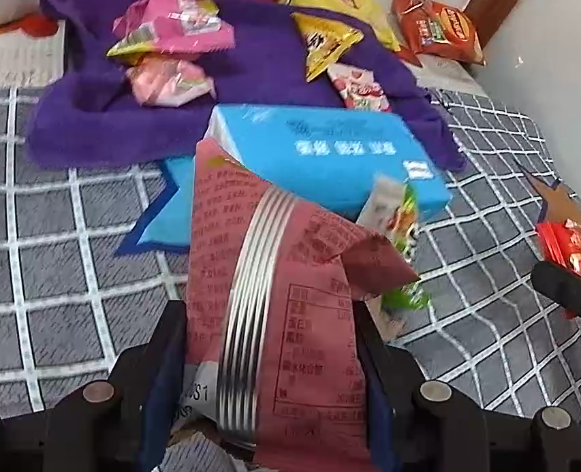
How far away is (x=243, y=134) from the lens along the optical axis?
0.233 m

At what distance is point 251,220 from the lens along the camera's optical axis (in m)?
0.106

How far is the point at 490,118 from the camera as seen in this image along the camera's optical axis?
53.2 centimetres

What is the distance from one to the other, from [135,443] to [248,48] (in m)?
0.397

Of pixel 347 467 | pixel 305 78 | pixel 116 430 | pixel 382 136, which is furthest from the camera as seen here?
pixel 305 78

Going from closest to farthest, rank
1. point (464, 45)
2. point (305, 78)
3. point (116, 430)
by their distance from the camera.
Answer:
point (116, 430) → point (305, 78) → point (464, 45)

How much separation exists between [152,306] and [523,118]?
0.642 meters

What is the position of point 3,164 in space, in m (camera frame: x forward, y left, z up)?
(0.216, 0.181, 0.042)

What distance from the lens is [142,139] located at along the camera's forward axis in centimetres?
24.6

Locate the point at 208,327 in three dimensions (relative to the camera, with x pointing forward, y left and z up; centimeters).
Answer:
(9.9, 2.0, -2.2)

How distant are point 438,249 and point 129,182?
242 millimetres

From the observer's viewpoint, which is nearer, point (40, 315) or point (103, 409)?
point (103, 409)

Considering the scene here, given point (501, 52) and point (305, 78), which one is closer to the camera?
point (305, 78)

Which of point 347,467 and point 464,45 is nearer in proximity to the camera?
point 347,467

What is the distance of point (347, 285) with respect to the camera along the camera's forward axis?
102 mm

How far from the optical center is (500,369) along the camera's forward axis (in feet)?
0.897

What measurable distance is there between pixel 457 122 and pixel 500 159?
71 millimetres

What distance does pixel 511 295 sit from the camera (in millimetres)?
327

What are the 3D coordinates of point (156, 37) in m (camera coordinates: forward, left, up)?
(0.280, 0.101, 0.149)

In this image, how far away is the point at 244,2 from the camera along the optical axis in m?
0.395

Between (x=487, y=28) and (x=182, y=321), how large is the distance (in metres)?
0.819

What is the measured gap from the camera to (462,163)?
0.409 metres

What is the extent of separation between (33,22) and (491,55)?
76.7cm
